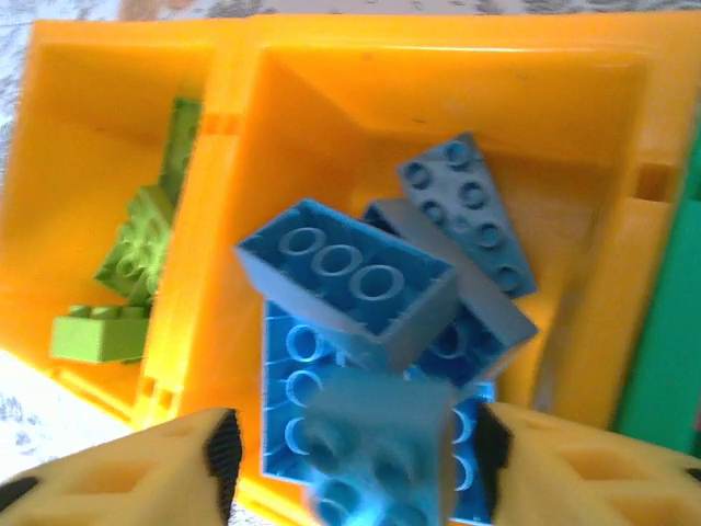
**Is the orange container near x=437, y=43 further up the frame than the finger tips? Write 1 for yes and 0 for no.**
1

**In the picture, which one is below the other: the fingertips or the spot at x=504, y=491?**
the spot at x=504, y=491

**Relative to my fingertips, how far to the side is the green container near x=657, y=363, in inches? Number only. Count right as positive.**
2.2

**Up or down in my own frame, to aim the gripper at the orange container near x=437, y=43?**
up

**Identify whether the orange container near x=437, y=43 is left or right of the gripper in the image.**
right

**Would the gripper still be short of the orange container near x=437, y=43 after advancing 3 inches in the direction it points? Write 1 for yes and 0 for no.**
0

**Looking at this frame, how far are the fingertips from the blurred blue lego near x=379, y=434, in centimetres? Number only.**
0.5

